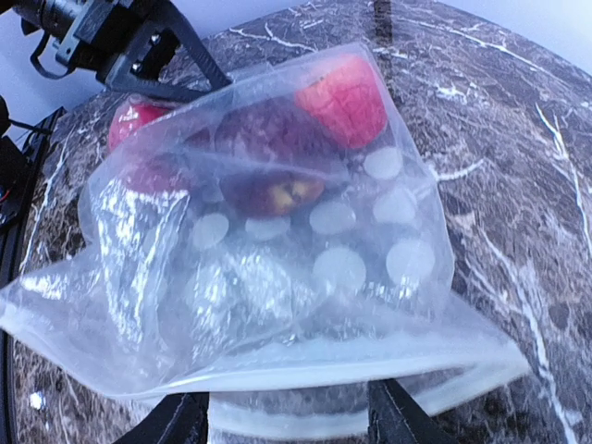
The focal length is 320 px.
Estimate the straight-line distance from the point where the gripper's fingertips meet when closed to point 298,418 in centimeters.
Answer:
6.1

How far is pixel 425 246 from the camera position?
17.2 centimetres

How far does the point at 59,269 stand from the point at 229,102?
197mm

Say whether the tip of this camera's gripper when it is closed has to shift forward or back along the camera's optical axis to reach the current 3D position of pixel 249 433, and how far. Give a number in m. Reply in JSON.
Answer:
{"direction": "forward", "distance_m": 0.040}

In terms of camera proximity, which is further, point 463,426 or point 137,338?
point 137,338

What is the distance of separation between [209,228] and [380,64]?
25.9 cm

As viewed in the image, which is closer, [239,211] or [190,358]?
[190,358]

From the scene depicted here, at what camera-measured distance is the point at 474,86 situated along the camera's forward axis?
25.9 cm

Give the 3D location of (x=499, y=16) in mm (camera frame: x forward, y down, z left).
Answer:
(360, -337, -345)

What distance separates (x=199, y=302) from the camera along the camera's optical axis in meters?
0.17

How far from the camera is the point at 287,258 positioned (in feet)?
0.59

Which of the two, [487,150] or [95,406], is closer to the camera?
[95,406]

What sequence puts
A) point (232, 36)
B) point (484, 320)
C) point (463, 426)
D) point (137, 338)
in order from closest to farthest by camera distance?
point (463, 426)
point (484, 320)
point (137, 338)
point (232, 36)

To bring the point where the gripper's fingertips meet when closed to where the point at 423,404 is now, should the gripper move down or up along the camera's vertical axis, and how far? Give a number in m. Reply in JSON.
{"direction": "down", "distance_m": 0.033}

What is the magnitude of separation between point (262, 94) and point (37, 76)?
537 mm

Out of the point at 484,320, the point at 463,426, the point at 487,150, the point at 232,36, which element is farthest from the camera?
the point at 232,36

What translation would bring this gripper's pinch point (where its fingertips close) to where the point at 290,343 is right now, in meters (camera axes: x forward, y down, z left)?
(0.060, 0.009, -0.001)

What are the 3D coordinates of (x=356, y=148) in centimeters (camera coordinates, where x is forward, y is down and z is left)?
(21.5, -5.2, -4.8)

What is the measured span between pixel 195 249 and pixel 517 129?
0.897 ft

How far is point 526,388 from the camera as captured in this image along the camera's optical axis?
0.11 m

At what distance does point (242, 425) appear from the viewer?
0.14 metres

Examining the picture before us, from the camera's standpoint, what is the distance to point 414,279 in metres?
0.16

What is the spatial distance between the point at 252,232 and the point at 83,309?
0.443 ft

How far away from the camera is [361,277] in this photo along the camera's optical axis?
168 mm

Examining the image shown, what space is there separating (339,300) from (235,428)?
8.7cm

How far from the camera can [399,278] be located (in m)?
0.16

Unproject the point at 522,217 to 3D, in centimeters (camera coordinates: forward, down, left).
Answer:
(17.0, -0.3, -15.5)
